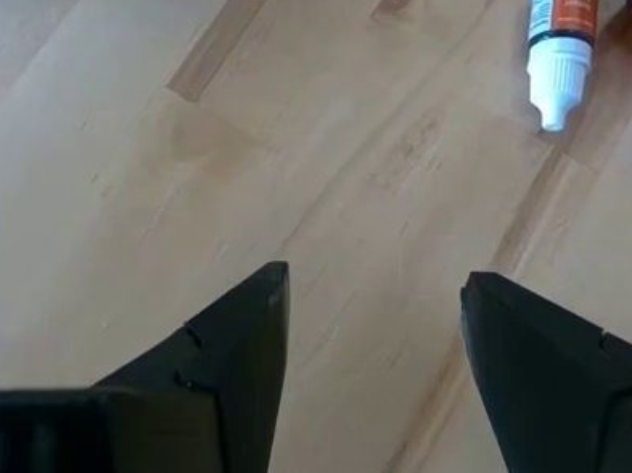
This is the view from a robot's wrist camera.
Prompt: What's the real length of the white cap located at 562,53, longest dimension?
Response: 1.1 inches

